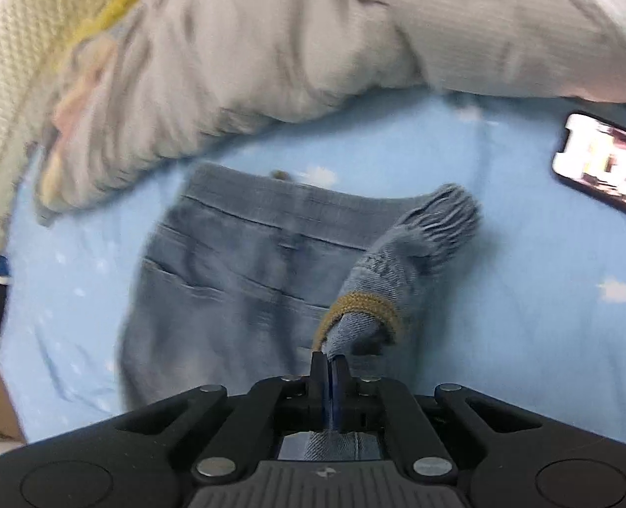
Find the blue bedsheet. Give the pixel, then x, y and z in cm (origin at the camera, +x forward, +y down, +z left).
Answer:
(552, 303), at (22.8, 3.5, -17.6)

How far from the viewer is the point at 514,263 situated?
0.821ft

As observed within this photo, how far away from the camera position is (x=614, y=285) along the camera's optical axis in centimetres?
20.4

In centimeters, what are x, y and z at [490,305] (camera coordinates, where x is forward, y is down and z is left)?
(25.3, 3.8, -13.4)

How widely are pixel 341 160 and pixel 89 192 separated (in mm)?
446

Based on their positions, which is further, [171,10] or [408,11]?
[171,10]

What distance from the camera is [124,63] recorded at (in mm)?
444

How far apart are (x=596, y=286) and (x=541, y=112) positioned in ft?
0.515

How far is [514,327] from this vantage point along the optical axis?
9.44 inches

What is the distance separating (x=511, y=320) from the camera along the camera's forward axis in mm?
242

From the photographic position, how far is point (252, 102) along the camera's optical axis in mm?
333

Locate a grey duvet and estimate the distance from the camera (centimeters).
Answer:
[329,32], 27.1 centimeters

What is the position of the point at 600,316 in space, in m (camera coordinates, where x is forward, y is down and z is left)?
(0.206, 0.043, -0.210)

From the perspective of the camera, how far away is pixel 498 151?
0.275m

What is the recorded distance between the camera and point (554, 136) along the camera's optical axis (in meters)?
0.251

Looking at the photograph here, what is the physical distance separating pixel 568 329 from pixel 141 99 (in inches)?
21.39

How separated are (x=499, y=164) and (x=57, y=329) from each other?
2.761 ft

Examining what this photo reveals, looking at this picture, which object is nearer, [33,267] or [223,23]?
[223,23]

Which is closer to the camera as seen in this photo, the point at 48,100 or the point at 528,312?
the point at 528,312

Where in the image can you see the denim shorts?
(240,284)
